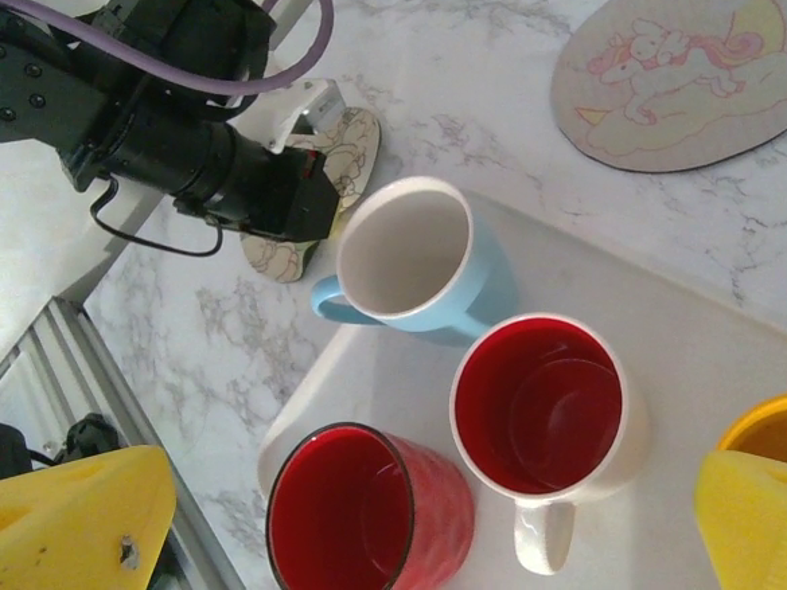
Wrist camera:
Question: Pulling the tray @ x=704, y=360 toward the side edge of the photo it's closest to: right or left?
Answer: Right.

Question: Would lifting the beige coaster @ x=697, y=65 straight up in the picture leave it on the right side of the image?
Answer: Yes.

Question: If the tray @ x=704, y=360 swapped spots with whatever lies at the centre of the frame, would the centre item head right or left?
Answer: Right.

